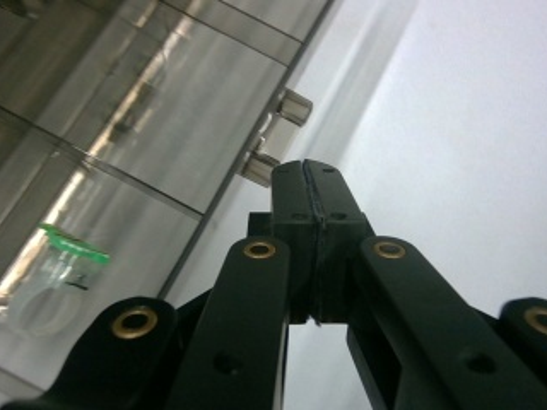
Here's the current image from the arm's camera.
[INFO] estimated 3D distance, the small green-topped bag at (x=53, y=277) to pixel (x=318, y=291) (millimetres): 129
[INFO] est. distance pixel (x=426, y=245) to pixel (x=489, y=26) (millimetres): 129
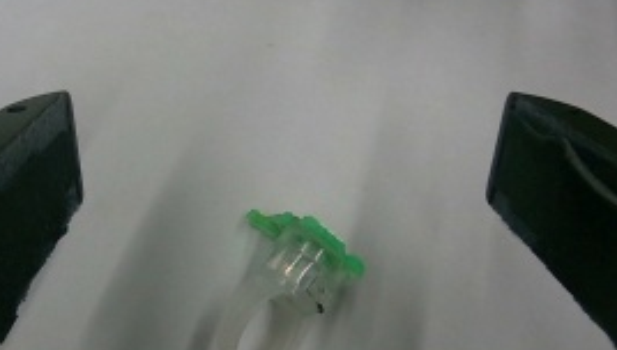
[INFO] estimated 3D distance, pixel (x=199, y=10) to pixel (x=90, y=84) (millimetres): 42
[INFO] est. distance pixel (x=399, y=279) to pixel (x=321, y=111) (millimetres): 49
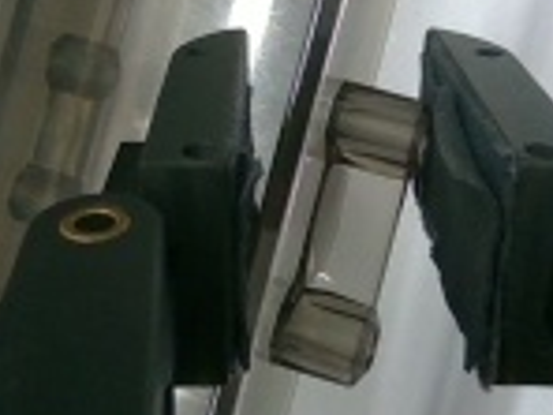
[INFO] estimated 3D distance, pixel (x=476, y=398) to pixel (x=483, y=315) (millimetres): 70
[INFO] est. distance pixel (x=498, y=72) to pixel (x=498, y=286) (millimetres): 27
